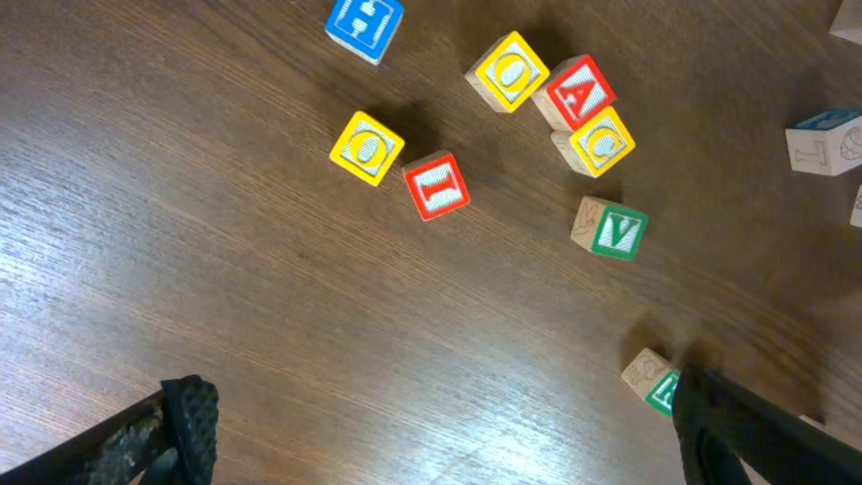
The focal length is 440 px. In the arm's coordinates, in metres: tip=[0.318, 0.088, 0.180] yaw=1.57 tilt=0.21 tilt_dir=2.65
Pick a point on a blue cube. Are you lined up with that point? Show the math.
Blue cube: at (364, 22)
Spot straight below the gripper: (400, 216)
Error right in the picture ≈ -0.019 m
Error up in the picture ≈ 0.106 m
Picture right, in the arm's axes = (cos(yaw), sin(yaw)) = (cos(1.57), sin(1.57)) = (0.001, 1.000)
Picture up, in the arm's axes = (-sin(yaw), cos(yaw)) = (-1.000, 0.001)
Move = error right * picture right + error up * picture up = -0.019 * (0.001, 1.000) + 0.106 * (-1.000, 0.001) = (-0.106, -0.019) m
Goal = tip + move = (0.318, 0.088) + (-0.106, -0.019) = (0.212, 0.069) m
Distance to move = sqrt((-0.106)^2 + (-0.019)^2) = 0.108 m
Lined up (within 0.02 m)? 0.108 >= 0.02, so no
